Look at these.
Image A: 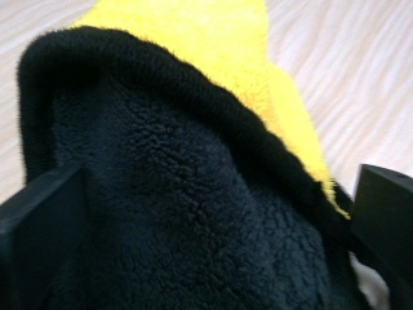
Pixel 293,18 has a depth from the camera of 22.2 cm.
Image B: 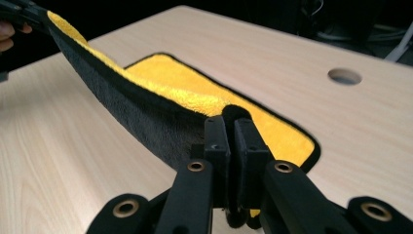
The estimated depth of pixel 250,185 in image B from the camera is 7.4 cm.
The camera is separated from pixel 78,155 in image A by 8.6 cm.
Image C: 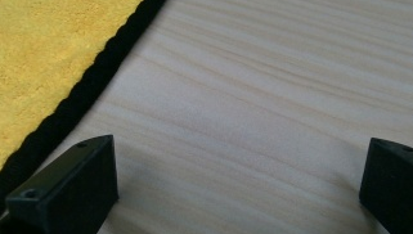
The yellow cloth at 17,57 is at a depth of 13.3 cm.
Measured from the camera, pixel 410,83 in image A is 18.5 cm away.
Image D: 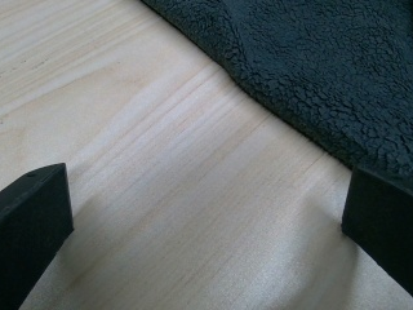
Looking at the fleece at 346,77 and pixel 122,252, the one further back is the fleece at 346,77.
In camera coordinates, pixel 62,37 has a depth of 13.3 cm.
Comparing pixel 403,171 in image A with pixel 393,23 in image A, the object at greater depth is pixel 393,23 in image A.
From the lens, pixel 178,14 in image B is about 63.2 cm away.
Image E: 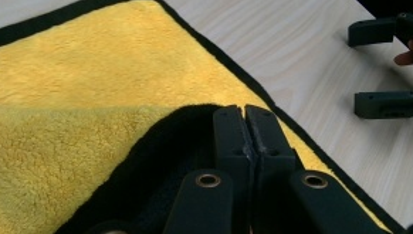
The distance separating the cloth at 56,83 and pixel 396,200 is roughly 23.6 cm.
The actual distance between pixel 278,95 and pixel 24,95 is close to 16.0 cm.
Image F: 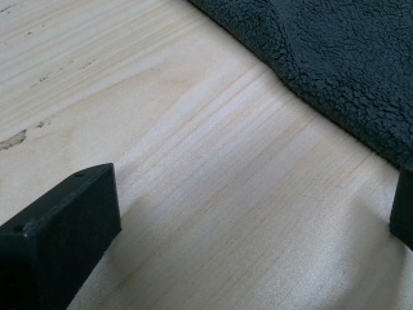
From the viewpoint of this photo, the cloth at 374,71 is 11.4 cm away.
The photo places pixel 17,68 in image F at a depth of 13.7 cm.
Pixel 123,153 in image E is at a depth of 13.9 cm.
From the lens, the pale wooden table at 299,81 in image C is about 12.4 cm away.
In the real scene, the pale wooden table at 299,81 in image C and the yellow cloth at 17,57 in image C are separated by 13.1 cm, point to point.
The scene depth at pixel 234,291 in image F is 8.7 cm.
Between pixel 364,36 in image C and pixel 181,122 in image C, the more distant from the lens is pixel 364,36 in image C.
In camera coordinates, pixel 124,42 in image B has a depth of 53.1 cm.
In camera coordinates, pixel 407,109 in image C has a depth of 11.6 cm.
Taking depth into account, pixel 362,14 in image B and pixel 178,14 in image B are 140.1 cm apart.
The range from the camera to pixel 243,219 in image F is 9.7 cm.
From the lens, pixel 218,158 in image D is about 10.9 cm away.
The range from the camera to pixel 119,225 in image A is 8.3 cm.
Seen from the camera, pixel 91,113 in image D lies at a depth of 11.4 cm.
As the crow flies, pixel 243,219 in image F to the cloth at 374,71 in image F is 8.5 cm.
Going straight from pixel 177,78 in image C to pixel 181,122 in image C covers 2.3 cm.
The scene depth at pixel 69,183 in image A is 7.4 cm.
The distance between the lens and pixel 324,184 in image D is 10.8 cm.
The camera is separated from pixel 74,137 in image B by 31.2 cm.
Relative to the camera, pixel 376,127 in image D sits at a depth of 11.3 cm.
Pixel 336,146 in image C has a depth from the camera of 10.9 cm.
